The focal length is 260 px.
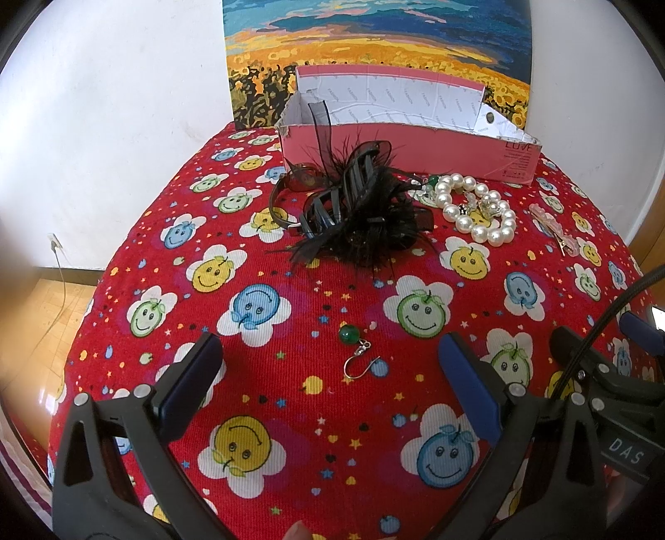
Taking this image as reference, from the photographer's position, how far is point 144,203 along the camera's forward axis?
1.706 feet

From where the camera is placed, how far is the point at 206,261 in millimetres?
157

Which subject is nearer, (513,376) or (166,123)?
(513,376)

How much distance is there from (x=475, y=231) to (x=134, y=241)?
270mm

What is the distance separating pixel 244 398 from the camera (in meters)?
0.10

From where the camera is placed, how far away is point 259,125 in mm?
346

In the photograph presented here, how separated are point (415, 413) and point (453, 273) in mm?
86

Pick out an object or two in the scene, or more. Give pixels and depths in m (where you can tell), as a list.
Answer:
- pink hair clip (555, 229)
- pearl bracelet (478, 210)
- black feather hair clip (362, 208): 0.126 m
- open pink box (407, 156): 0.203 m
- green bead earring (350, 334): 0.114 m

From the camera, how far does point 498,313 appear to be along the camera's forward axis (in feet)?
0.39

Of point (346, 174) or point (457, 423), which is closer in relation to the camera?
point (457, 423)

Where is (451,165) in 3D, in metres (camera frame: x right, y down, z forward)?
(0.116, -0.093, 0.207)

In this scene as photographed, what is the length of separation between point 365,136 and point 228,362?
189 millimetres

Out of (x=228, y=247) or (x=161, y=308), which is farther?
(x=228, y=247)

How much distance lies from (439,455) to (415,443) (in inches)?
0.51

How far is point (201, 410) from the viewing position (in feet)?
0.31

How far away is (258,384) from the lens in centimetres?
10.4

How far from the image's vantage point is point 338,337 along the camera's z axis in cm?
11.5

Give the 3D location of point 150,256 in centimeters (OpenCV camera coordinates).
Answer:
(-13.8, -0.6, 16.3)
